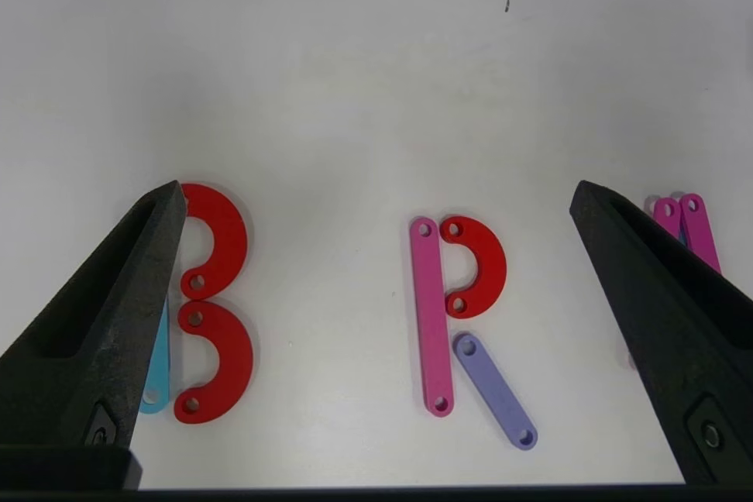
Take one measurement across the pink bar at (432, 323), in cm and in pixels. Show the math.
True span ≈ 13.1 cm
Edges: (423, 217), (440, 416)
Apparent span = √((440 - 423)² + (416 - 217)²) = 200 px
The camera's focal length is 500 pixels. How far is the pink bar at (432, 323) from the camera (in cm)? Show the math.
Distance from the camera = focal length · true span / apparent span = 500 · 13.1 / 200 = 32.8 cm
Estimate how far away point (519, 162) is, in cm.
36.2
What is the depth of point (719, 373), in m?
0.077
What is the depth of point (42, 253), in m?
0.300
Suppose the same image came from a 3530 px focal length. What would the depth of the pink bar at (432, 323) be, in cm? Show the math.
Distance from the camera = focal length · true span / apparent span = 3530 · 13.1 / 200 = 231.2 cm
